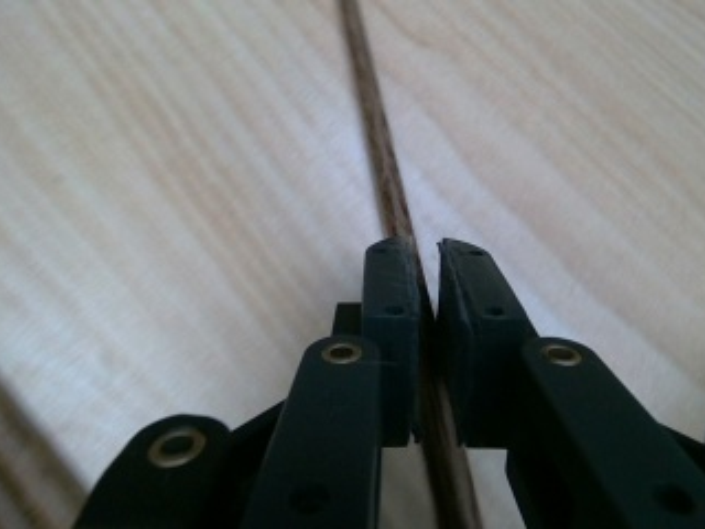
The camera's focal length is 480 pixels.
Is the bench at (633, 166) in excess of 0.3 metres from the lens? No.
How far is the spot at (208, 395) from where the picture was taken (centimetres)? ~10.4 centimetres.
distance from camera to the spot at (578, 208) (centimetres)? ~12.3 centimetres.
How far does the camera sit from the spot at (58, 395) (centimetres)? ~10.2 centimetres.
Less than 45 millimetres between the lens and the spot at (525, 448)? No.
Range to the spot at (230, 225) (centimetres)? ~11.6 centimetres.
